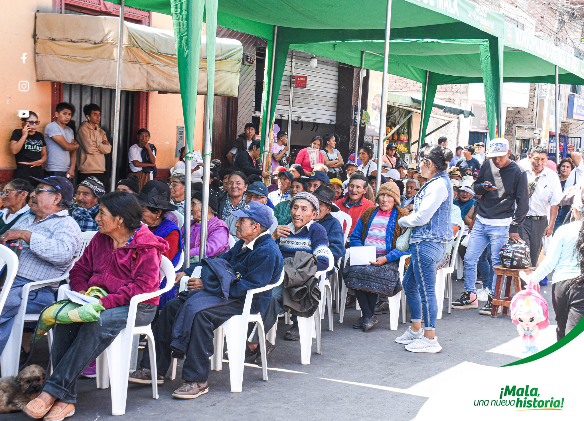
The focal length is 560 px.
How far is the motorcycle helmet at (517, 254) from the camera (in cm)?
578.1
